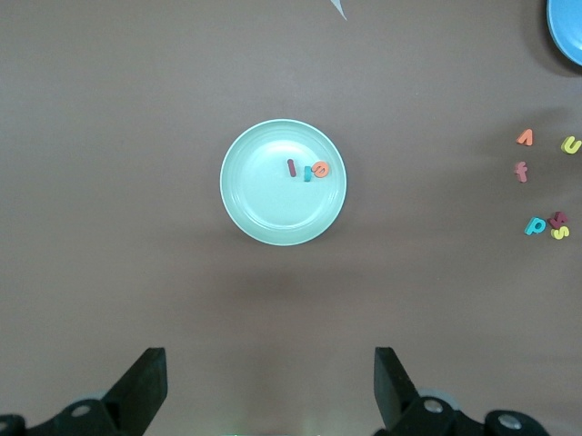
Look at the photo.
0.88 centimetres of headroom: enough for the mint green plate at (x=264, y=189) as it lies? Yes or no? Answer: no
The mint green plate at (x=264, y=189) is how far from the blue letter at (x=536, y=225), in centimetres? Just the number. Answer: 46.1
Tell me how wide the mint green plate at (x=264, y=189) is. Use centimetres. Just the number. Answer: 19.6
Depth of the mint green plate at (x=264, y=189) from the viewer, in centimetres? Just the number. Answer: 57.0
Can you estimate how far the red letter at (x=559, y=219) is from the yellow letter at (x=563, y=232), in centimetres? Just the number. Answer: 2.4
